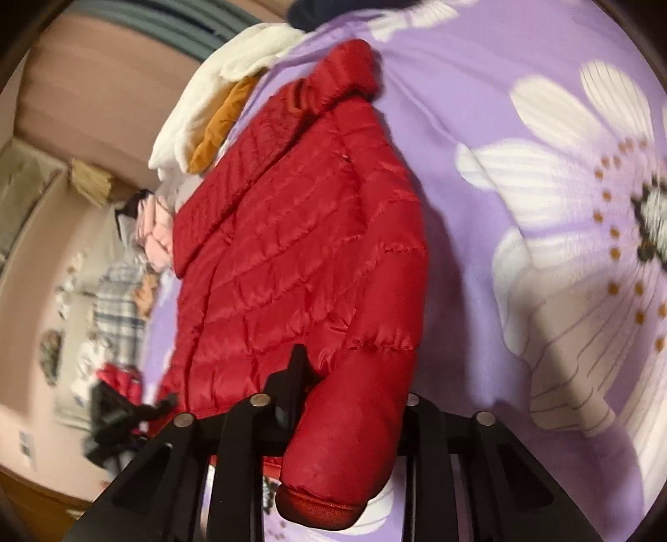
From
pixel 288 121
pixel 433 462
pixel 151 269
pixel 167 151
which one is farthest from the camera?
pixel 151 269

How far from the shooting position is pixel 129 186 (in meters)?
1.177

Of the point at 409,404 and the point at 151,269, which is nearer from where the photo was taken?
the point at 409,404

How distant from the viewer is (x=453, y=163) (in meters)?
0.141

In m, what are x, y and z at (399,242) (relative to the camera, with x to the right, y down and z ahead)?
(0.028, -0.017, 0.102)

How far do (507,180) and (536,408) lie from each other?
0.120 m

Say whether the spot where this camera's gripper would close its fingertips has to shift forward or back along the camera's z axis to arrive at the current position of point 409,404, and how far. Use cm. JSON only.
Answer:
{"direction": "back", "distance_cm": 5.0}

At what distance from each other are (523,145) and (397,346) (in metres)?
0.149

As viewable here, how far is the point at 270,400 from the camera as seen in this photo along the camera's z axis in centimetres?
8.0

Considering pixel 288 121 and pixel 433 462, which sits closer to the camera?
pixel 433 462

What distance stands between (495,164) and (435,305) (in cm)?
9.6

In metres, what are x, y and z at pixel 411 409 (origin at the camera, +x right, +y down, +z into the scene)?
(0.027, 0.043, 0.077)

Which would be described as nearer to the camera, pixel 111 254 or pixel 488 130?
pixel 488 130

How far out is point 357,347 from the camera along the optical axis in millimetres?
86

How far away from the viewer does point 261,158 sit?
0.238 metres

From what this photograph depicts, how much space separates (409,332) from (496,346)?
4.8cm

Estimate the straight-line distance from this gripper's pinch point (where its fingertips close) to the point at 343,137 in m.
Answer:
0.153

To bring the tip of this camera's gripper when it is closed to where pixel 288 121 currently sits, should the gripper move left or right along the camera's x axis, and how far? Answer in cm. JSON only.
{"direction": "left", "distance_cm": 4.3}

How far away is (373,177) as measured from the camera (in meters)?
0.135

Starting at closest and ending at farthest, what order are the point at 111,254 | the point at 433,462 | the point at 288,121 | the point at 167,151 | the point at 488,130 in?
the point at 433,462 < the point at 488,130 < the point at 288,121 < the point at 167,151 < the point at 111,254

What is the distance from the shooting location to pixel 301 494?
5.4cm

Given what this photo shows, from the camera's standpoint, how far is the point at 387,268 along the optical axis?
9.8 cm

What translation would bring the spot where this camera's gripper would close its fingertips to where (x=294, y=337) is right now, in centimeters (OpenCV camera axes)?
(-2.0, -0.8, 0.4)

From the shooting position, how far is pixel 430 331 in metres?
0.116

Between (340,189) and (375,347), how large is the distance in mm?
106

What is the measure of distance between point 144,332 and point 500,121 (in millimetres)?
1018

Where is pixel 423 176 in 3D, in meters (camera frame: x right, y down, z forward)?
(0.061, -0.071, 0.153)
